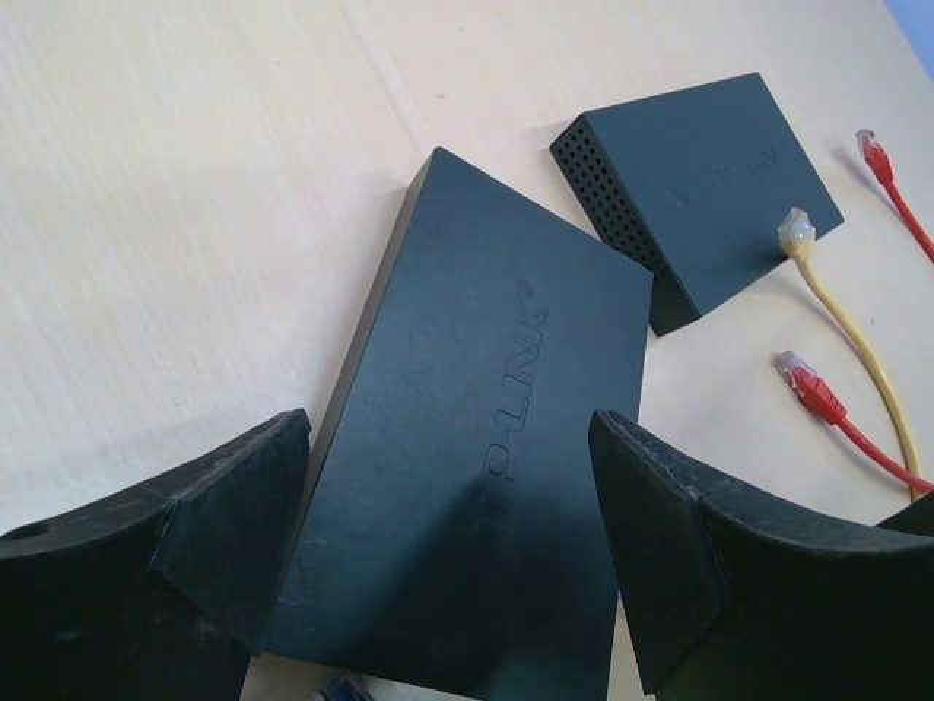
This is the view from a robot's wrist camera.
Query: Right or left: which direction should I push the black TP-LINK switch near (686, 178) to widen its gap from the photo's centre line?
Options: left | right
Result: right
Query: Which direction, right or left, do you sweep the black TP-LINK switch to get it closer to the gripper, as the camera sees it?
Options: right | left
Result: left
